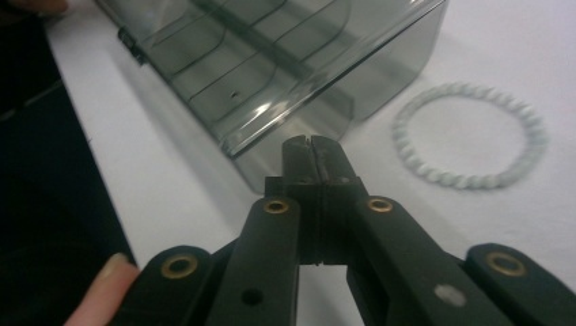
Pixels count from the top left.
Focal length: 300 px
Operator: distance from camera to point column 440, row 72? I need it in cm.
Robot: 16.7
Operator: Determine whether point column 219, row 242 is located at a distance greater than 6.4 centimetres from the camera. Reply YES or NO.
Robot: YES
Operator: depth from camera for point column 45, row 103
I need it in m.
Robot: 0.347
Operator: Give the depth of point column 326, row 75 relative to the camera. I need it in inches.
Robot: 4.8
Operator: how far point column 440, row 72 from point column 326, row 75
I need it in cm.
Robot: 8.5
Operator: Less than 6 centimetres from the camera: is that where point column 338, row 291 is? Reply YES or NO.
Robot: NO
